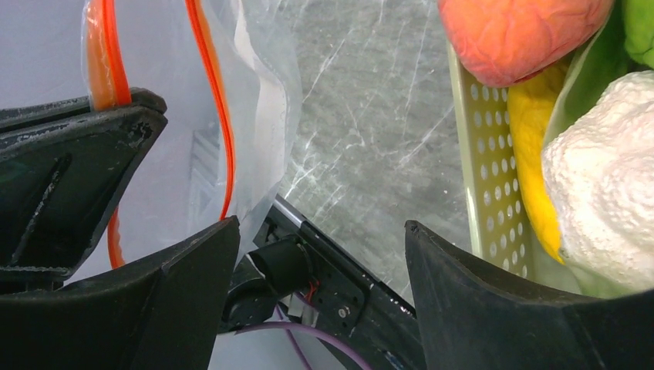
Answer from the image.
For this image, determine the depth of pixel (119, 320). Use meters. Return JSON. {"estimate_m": 0.067}
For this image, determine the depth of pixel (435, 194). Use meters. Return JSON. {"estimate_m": 0.285}
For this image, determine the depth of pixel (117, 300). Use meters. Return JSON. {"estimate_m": 0.067}
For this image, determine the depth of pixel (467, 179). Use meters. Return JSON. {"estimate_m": 0.180}
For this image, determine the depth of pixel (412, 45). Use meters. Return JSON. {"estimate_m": 0.277}
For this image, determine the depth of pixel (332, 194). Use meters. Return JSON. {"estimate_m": 0.368}
